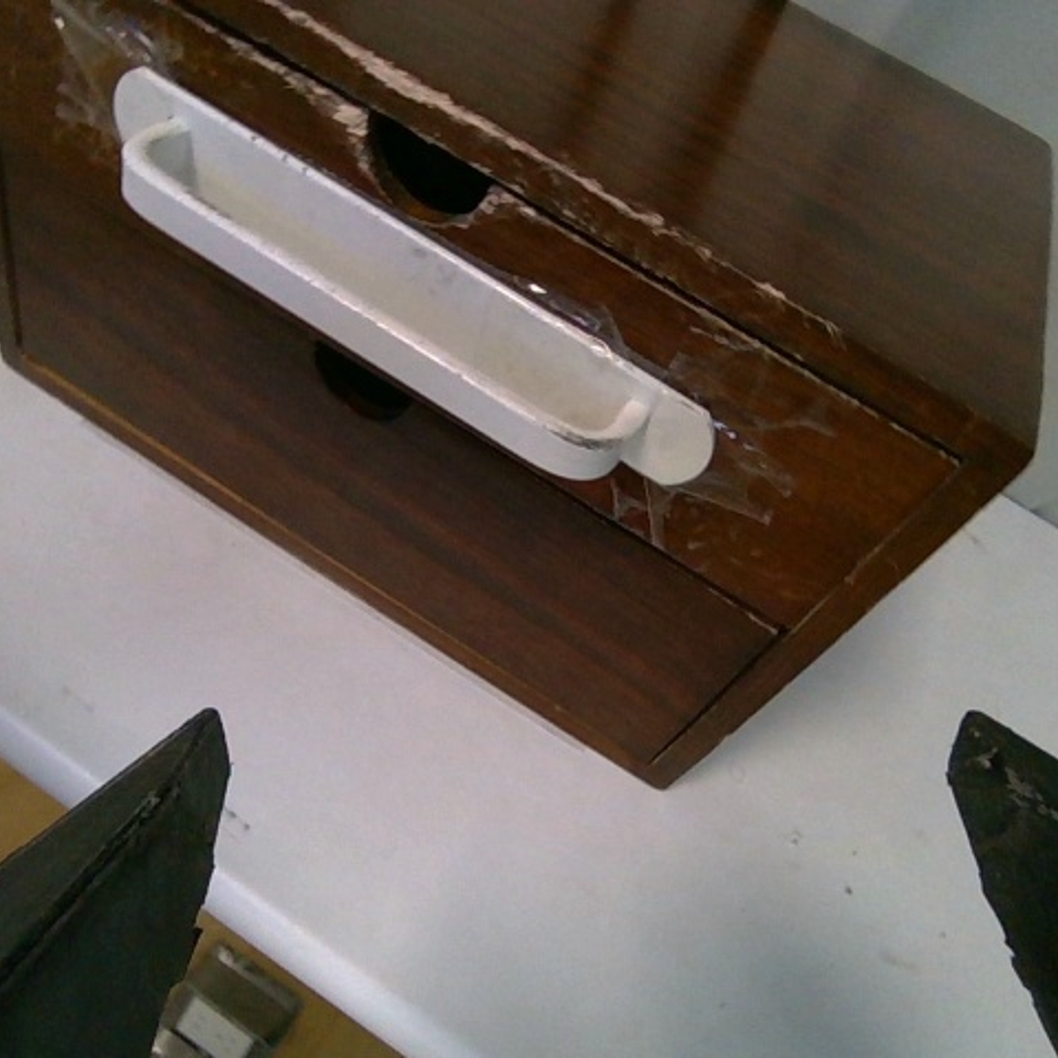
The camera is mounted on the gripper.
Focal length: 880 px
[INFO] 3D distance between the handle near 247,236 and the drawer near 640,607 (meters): 0.170
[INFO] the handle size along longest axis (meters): 0.191
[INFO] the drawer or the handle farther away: drawer
